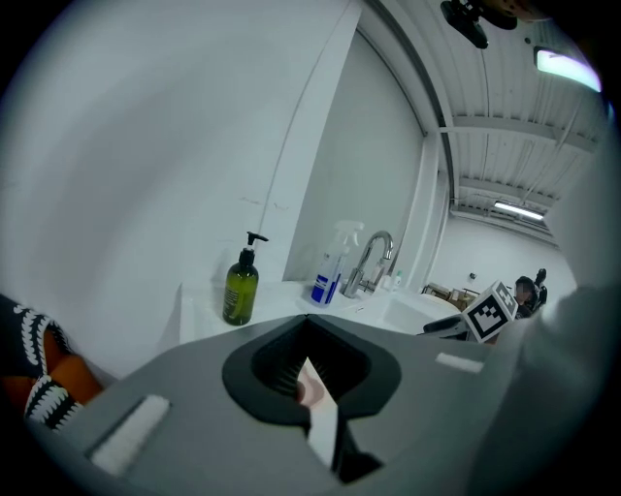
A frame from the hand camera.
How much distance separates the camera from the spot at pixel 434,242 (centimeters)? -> Roughly 208.6 cm.
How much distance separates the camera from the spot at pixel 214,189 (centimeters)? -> Roughly 24.5 cm.
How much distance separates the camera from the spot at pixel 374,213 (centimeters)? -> Roughly 95.6 cm.
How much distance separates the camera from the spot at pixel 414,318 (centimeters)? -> Roughly 55.6 cm.
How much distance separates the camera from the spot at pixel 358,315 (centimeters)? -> Roughly 47.7 cm.
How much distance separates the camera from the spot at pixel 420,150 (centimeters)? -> Roughly 137.9 cm.
